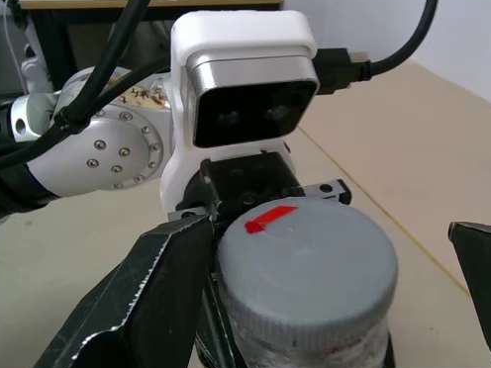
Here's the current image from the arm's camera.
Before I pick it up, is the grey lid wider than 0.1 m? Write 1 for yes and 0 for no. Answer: 0
